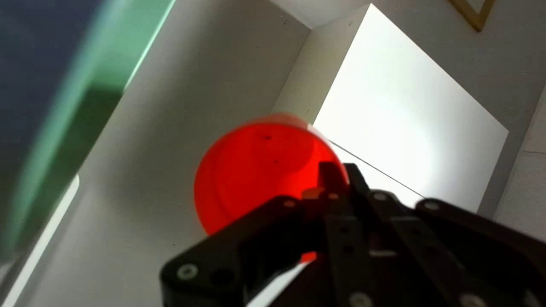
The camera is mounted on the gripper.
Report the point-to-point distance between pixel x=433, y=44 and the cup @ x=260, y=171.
144.3 cm
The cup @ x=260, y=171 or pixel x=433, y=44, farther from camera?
pixel x=433, y=44
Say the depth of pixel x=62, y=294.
94.5 cm
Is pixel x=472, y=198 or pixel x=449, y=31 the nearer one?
pixel x=472, y=198
